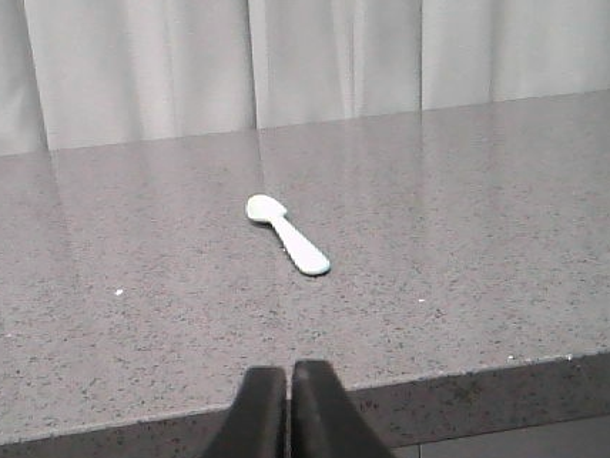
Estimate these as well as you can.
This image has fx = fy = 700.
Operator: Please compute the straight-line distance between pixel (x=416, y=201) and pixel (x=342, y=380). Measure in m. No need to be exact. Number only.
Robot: 0.29
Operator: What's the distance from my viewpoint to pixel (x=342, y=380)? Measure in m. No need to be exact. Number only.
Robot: 0.36
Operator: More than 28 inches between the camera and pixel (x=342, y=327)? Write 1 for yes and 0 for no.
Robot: 0
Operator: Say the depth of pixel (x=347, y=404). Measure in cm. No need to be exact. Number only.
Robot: 10
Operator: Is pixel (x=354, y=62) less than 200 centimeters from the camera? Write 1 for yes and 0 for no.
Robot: 1
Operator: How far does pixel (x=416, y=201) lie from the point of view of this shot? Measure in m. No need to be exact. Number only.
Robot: 0.62
